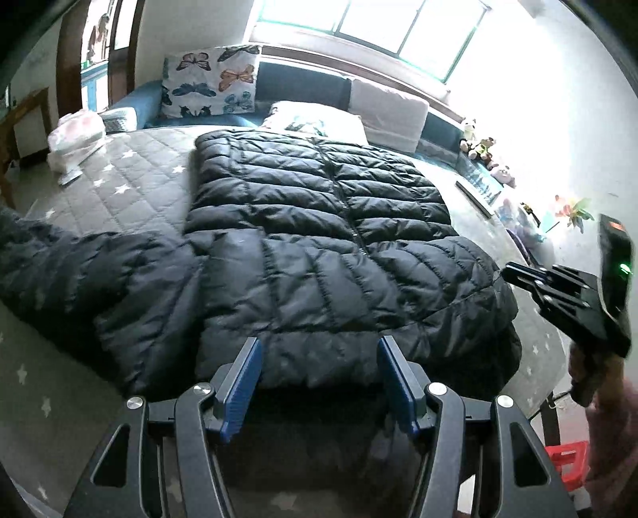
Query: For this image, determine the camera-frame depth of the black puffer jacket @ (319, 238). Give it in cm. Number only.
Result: 29.8
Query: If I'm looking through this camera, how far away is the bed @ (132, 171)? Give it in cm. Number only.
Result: 32.5
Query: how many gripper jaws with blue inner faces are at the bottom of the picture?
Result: two
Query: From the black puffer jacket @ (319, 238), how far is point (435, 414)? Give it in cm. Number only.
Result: 25.2
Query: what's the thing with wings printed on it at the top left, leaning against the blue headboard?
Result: a pillow
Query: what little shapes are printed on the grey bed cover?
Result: white stars
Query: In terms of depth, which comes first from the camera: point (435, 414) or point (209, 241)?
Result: point (435, 414)
